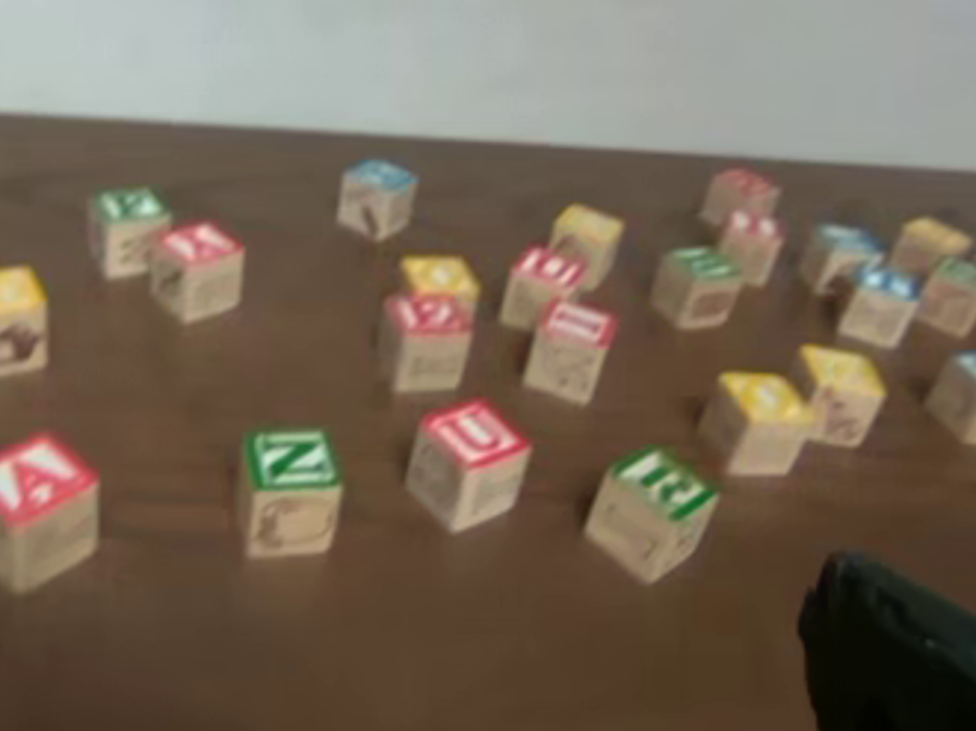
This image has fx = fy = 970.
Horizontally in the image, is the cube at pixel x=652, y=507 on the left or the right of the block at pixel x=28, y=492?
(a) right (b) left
(a)
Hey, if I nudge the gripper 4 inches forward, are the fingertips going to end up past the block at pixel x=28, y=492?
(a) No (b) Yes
(a)
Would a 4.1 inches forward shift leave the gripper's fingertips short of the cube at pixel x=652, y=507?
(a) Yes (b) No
(a)
